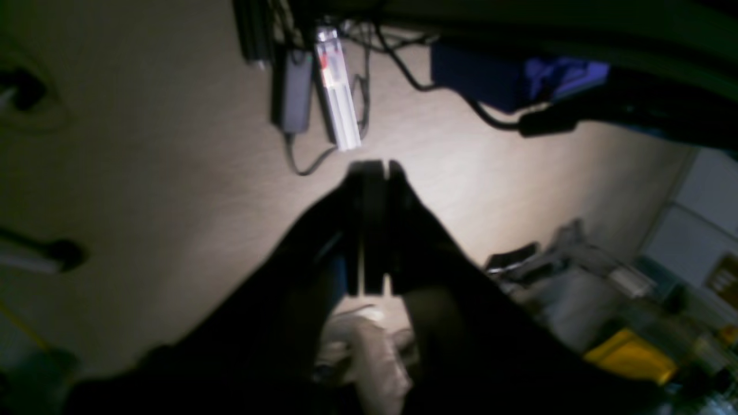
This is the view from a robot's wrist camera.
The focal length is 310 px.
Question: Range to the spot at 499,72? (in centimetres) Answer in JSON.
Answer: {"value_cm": 23.7}

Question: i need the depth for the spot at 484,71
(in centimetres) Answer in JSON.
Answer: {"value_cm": 25.1}

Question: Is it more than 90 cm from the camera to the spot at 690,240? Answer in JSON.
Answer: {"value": true}

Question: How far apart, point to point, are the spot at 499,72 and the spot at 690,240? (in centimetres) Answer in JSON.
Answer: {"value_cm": 234.8}

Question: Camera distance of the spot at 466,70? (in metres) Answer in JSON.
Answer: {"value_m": 0.270}

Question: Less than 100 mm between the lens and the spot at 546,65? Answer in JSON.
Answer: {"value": false}

